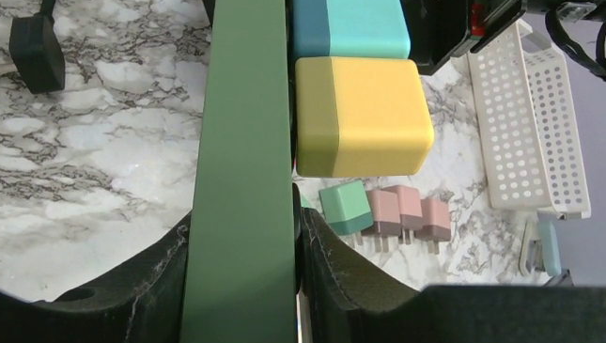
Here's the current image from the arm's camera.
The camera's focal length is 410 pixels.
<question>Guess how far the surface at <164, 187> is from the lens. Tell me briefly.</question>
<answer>28.2 centimetres, roughly.</answer>
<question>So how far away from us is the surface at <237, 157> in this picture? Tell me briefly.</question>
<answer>Around 11.7 centimetres.</answer>
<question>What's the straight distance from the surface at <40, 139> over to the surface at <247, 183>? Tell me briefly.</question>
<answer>It's about 18.6 centimetres.</answer>
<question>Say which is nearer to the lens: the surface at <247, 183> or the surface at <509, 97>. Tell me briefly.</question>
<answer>I'd say the surface at <247, 183>.</answer>
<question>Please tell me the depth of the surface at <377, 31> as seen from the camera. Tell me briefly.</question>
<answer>Depth: 16.0 centimetres.</answer>
